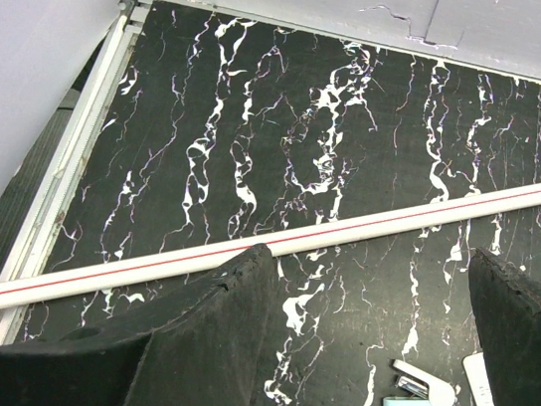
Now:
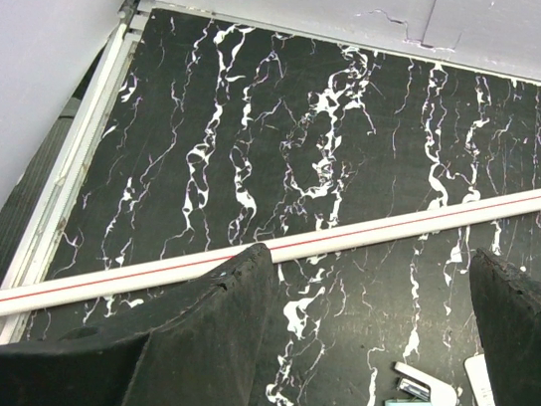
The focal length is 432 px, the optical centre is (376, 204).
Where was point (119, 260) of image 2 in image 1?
[118, 254]
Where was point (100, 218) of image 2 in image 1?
[99, 211]
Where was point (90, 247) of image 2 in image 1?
[88, 240]
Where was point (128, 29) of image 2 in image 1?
[129, 21]
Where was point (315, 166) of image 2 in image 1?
[316, 162]
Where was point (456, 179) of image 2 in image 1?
[457, 177]
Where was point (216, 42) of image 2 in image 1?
[217, 35]
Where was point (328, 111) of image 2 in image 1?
[330, 107]
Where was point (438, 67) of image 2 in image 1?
[440, 64]
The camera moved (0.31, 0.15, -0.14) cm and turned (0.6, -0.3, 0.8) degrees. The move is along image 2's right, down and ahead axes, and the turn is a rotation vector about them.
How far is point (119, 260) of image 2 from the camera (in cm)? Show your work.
In image 1: (118, 254)
Lens distortion: small
Corrected for the turn = (118, 254) rotated by (-0.6, 0.3, -0.8) degrees = (121, 262)
Disparity in x = 121 - 119 = 2 px, too small to triangulate
Depth by eye ≈ 44.3 cm
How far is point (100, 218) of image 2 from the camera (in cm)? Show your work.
In image 1: (99, 211)
Lens distortion: small
Corrected for the turn = (99, 211) rotated by (-0.6, 0.3, -0.8) degrees = (102, 219)
Disparity in x = 102 - 100 = 2 px, too small to triangulate
Depth by eye ≈ 45.4 cm
